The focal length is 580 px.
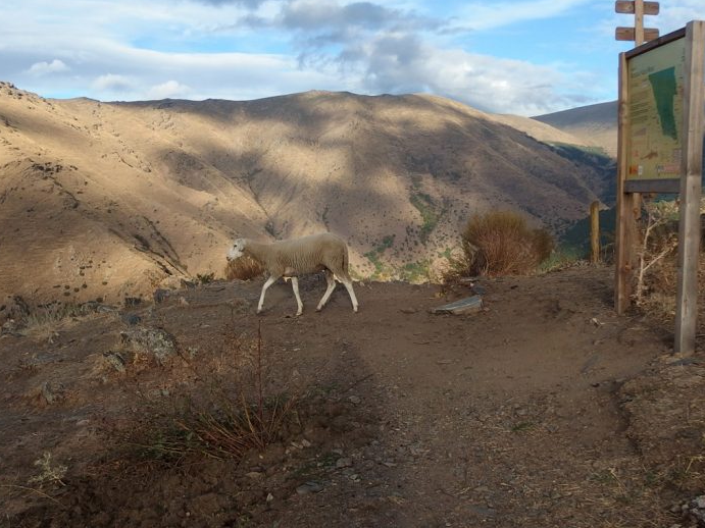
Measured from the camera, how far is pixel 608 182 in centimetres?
6752

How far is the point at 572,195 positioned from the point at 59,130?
4653 cm

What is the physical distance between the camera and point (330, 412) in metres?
5.55

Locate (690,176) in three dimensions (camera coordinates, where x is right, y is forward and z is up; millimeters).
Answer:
(3110, 5120, 803)

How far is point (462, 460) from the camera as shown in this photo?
4523mm

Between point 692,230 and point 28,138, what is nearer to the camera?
point 692,230

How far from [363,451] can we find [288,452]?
622 mm

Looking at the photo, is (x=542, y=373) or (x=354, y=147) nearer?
(x=542, y=373)

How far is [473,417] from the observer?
5.26 m

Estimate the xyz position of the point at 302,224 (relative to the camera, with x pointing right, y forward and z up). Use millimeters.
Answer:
(-4309, 51642, 3468)

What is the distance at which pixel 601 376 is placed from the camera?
5.41 m

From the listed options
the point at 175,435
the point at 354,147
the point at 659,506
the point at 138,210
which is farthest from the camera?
the point at 354,147

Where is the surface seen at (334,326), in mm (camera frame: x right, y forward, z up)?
(-260, 8761, -938)

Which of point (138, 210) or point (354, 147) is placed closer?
point (138, 210)

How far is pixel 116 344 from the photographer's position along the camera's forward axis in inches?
328

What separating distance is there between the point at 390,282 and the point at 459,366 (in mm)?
5695

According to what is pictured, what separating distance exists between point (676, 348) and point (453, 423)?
2.23 meters

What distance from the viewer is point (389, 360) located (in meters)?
7.16

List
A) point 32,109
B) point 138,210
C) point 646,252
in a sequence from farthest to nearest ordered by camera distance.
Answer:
point 32,109, point 138,210, point 646,252

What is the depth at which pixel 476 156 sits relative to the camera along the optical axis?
200ft

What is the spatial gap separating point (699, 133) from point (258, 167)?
5829cm

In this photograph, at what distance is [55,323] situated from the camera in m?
10.8

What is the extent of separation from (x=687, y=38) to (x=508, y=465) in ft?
13.5
